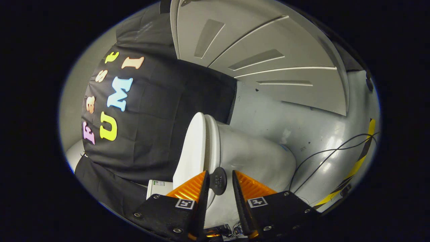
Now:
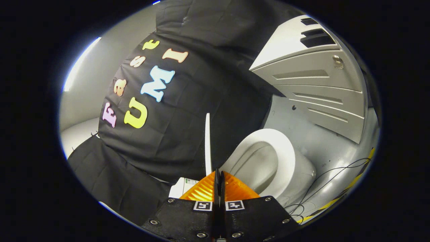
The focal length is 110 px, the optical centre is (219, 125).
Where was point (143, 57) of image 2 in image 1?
[106, 70]
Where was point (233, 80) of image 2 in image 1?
[190, 75]
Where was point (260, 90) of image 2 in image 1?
[222, 78]
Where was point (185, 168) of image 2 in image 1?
[163, 171]
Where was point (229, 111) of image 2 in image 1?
[191, 105]
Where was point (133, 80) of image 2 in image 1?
[100, 95]
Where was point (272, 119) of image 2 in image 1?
[238, 105]
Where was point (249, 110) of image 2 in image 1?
[212, 101]
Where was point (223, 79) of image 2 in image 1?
[179, 75]
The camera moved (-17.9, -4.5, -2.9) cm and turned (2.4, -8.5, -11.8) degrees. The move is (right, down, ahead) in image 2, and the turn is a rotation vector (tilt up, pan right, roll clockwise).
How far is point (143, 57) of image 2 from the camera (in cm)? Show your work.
Same point in image 1: (106, 70)
Lens distortion: too large to triangulate
Depth ≈ 80.7 cm
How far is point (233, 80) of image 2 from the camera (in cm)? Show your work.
Same point in image 1: (190, 75)
Lens distortion: too large to triangulate
Depth ≈ 108.8 cm
